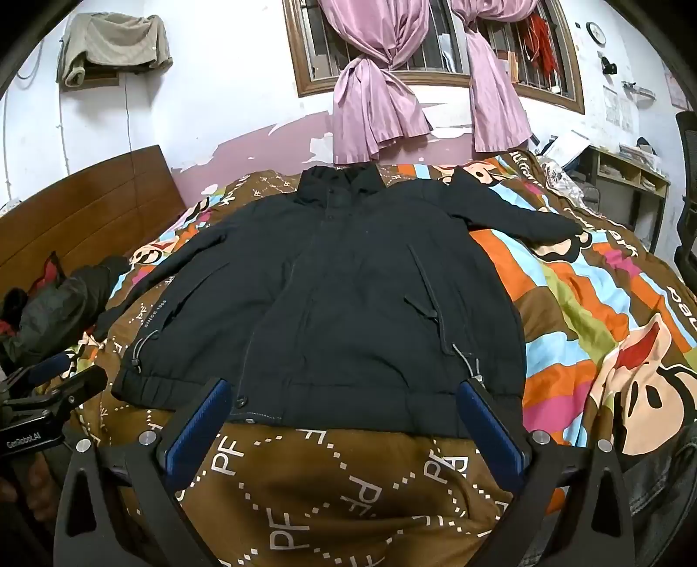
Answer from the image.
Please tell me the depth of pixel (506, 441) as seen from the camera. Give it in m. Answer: about 0.064 metres
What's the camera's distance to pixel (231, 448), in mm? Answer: about 167 millimetres
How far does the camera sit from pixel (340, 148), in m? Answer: about 1.169 metres
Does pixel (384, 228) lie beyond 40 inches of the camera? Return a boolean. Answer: false
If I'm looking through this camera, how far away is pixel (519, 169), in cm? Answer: about 90.8 centimetres
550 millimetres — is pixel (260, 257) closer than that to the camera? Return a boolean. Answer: true
